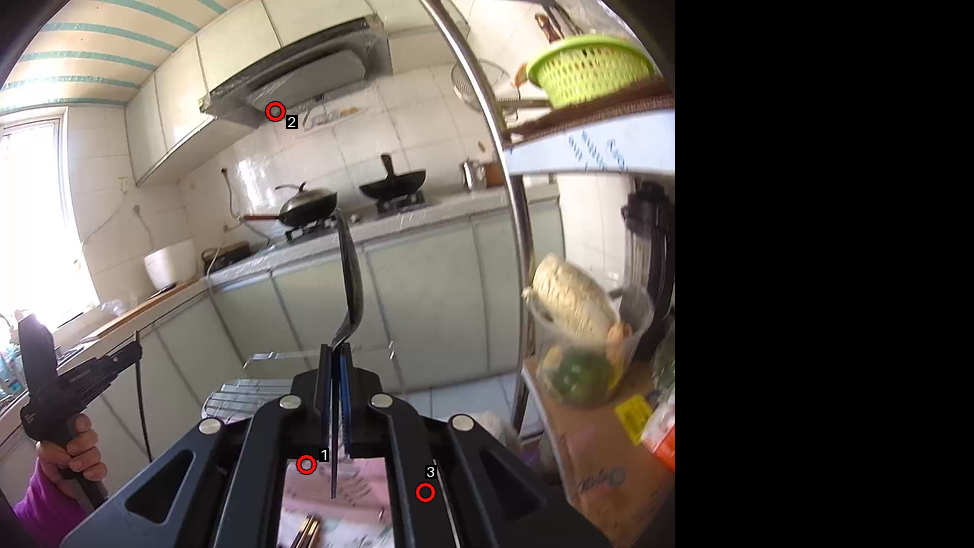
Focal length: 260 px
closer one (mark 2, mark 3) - mark 3
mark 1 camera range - 33.7 cm
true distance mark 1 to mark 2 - 156.5 cm
